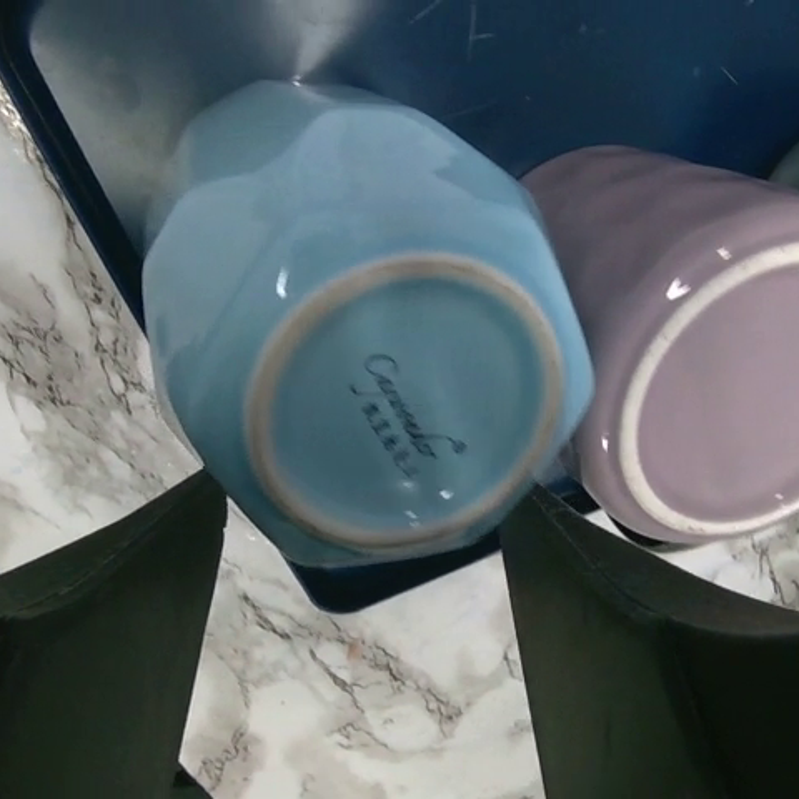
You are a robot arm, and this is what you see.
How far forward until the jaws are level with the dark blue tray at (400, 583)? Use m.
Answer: 0.025 metres
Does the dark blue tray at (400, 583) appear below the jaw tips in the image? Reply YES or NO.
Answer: YES
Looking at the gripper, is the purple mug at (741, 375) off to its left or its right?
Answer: right
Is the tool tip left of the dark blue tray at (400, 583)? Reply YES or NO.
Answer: YES
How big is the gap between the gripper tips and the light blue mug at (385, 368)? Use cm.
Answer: 6.4 centimetres
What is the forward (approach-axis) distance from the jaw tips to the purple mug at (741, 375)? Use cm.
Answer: 1.2 centimetres
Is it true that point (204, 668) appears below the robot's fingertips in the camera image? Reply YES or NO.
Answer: YES
